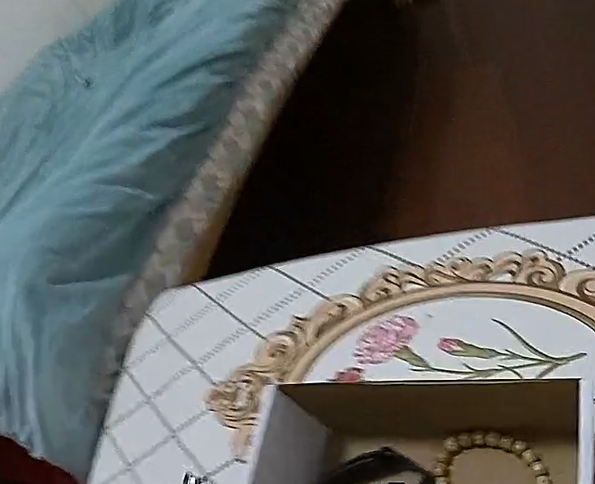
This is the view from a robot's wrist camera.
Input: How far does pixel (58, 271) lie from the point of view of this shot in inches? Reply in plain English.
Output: The camera is 20.0 inches from pixel (58, 271).
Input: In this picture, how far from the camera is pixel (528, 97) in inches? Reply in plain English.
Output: It's about 46.8 inches away.
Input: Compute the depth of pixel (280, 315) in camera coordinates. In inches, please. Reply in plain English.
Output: Depth: 16.8 inches.
